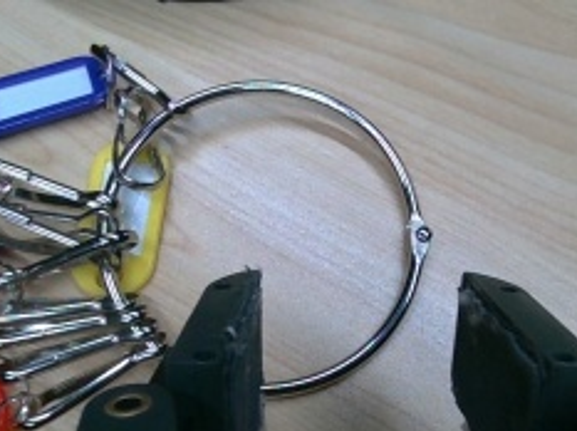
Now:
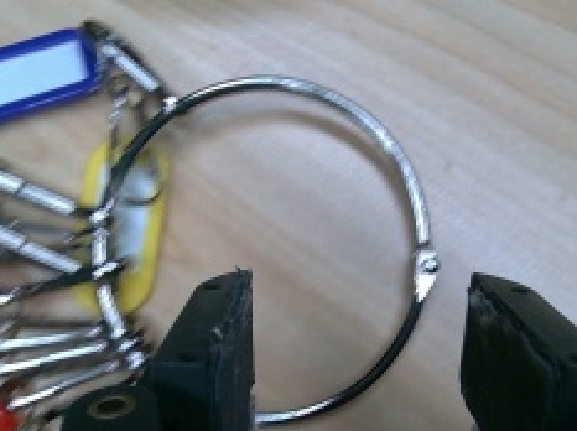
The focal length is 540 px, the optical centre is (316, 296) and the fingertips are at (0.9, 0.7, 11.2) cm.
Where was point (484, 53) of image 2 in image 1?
[451, 64]
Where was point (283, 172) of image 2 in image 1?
[279, 166]
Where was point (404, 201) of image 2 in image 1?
[394, 184]
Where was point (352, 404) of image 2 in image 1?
[357, 371]
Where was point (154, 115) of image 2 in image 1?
[156, 116]
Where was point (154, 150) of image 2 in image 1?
[156, 148]
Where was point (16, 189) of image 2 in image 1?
[22, 179]
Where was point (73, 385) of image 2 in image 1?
[72, 357]
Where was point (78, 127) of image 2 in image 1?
[84, 136]
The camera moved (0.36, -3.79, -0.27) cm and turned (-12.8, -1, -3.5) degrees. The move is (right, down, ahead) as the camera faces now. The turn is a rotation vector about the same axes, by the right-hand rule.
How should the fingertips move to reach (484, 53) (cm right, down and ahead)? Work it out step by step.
In image 1: (451, 64)
Lens distortion: small
Corrected for the turn = (451, 64) rotated by (12.8, 1, 3.5) degrees = (500, -88)
Shift in y = -88 − 53 = -141 px
Pixels from centre = -88 − 296 = -384 px
Depth = (focal length × move down − pixels from centre × move ahead) / shift = (540 × (-3.79) − (-384) × (-0.27)) / (-141) = (-2046.6 − 103.68) / (-141) = -2150.28 / (-141) = 15.3 cm
Right of the camera = (x − centre x) × depth / focal length = (484 − 316) × 15.3 / 540 = 4.8 cm
Down from the camera = (y − centre y) × depth / focal length = (53 − 296) × 15.3 / 540 = -6.9 cm
Offset = (right, down, depth) − fingertips = (4.8, -6.9, 15.3) − (0.9, 0.7, 11.2) = (3.9, -7.6, 4.1) cm
Between the fingers? no
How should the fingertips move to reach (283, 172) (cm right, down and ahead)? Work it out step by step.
In image 1: (279, 166)
Lens distortion: small
Corrected for the turn = (279, 166) rotated by (12.8, 1, 3.5) degrees = (298, 27)
Shift in y = 27 − 172 = -145 px
Pixels from centre = 27 − 296 = -269 px
Depth = (focal length × move down − pixels from centre × move ahead) / shift = (540 × (-3.79) − (-269) × (-0.27)) / (-145) = (-2046.6 − 72.63) / (-145) = -2119.23 / (-145) = 14.6 cm
Right of the camera = (x − centre x) × depth / focal length = (283 − 316) × 14.6 / 540 = -0.9 cm
Down from the camera = (y − centre y) × depth / focal length = (172 − 296) × 14.6 / 540 = -3.4 cm
Offset = (right, down, depth) − fingertips = (-0.9, -3.4, 14.6) − (0.9, 0.7, 11.2) = (-1.8, -4.1, 3.4) cm
Between the fingers? no
